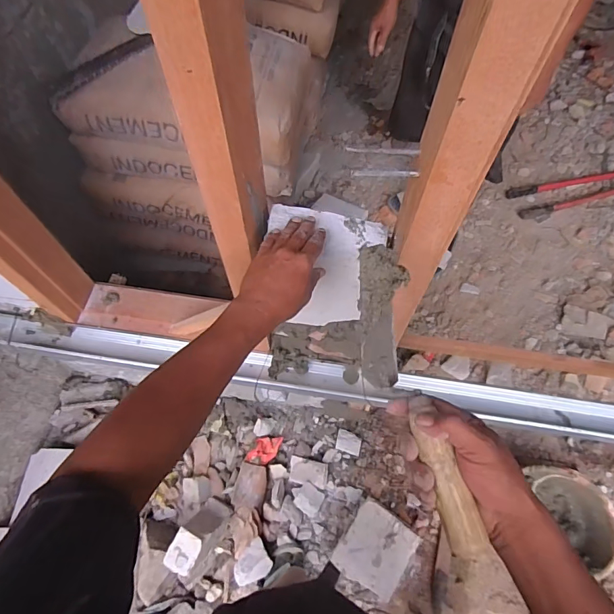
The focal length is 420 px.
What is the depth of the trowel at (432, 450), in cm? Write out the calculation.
Endpoints: (365, 249), (460, 559)
Actual span ≈ 31.6 cm
Span in pixels = √((460 − 365)² + (559 − 249)²) = 324 px
Depth = focal length × actual span ÷ span in pixels = 420 × 31.6 ÷ 324 = 41.0 cm
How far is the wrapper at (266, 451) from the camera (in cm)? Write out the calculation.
Endpoints: (245, 461), (282, 437)
Actual span ≈ 13.8 cm
Span in pixels = √((282 − 245)² + (461 − 437)²) = 44 px
Depth = focal length × actual span ÷ span in pixels = 420 × 13.8 ÷ 44 = 131.7 cm
